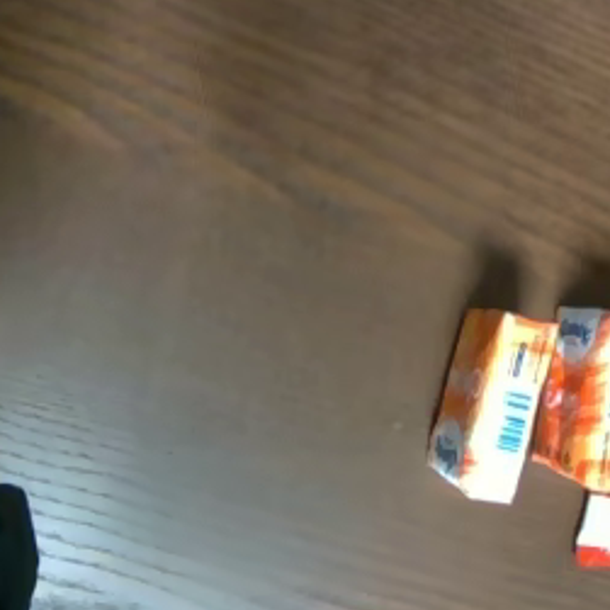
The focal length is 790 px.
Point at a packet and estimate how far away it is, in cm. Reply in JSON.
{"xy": [479, 436], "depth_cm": 31.2}
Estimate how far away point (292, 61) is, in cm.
35.2
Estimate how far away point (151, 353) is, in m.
0.335
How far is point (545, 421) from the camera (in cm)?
36.0
